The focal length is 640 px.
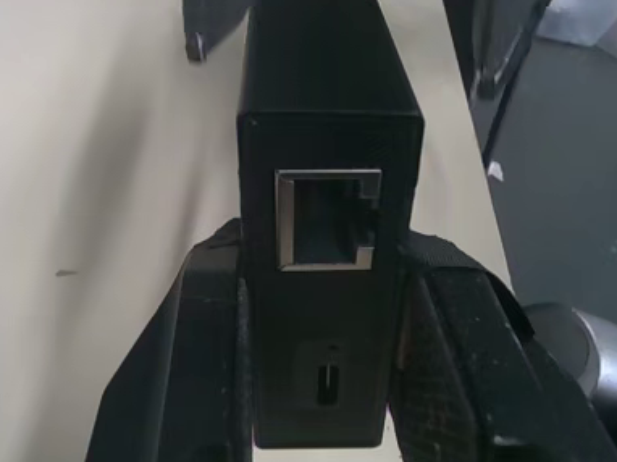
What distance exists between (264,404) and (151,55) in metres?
0.243

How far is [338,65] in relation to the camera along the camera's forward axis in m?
0.081

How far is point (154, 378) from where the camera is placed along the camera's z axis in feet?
0.215

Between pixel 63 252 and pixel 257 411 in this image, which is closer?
pixel 257 411

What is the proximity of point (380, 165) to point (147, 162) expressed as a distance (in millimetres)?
189

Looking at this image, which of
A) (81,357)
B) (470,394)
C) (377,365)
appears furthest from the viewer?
(81,357)

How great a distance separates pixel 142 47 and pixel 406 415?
0.863 ft

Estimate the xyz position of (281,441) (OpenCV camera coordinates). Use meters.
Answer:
(-0.004, 0.031, 0.097)

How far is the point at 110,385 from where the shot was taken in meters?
0.067

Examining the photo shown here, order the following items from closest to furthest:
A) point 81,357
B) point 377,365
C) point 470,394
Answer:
point 470,394 < point 377,365 < point 81,357

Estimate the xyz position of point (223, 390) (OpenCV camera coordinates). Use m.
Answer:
(-0.008, 0.016, 0.063)

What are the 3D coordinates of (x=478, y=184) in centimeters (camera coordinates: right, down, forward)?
(8.5, -2.4, 32.7)

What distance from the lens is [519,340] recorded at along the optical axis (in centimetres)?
7.0

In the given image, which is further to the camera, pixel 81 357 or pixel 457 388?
pixel 81 357

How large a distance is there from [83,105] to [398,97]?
217 millimetres

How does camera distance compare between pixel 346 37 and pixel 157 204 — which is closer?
pixel 346 37

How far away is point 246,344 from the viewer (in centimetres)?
7.4

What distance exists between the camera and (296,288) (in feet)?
0.267

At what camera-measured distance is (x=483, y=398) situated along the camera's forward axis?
0.206 ft

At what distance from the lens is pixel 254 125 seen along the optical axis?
0.236ft

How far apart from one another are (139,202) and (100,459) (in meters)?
0.181

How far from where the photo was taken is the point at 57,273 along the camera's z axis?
20.3 centimetres

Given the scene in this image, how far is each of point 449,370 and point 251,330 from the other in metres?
0.028
